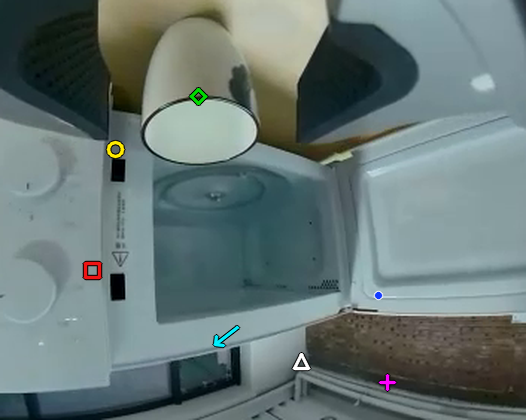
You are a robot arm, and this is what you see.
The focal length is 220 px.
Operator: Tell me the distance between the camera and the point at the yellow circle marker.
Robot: Approximately 0.167 metres.
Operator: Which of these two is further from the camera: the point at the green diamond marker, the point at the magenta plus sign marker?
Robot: Probably the point at the magenta plus sign marker.
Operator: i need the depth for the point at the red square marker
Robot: Estimated at 0.115 metres.
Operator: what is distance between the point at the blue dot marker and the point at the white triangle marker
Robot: Best guess: 3.565 metres.
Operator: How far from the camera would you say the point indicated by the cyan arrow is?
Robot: About 0.186 metres.
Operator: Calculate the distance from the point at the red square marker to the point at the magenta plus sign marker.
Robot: ~3.407 metres
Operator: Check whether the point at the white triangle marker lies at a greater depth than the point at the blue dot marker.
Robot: yes
